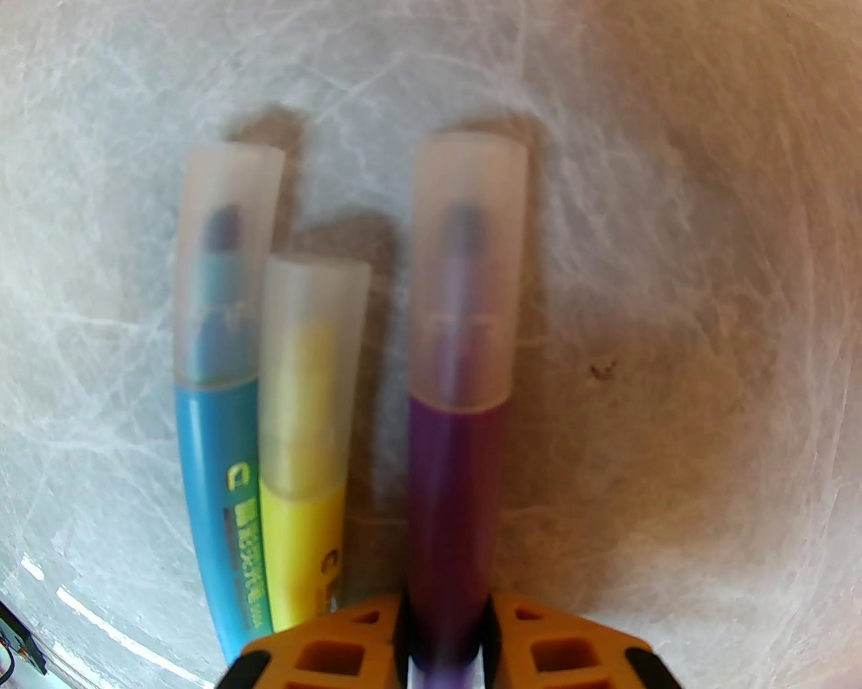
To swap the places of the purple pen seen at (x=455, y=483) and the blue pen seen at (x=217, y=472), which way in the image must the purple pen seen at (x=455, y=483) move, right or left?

left

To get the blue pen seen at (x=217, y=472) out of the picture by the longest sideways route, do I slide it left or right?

right

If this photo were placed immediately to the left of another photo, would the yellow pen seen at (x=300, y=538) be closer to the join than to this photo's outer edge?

no

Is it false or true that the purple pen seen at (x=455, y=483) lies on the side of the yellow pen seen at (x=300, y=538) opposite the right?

false

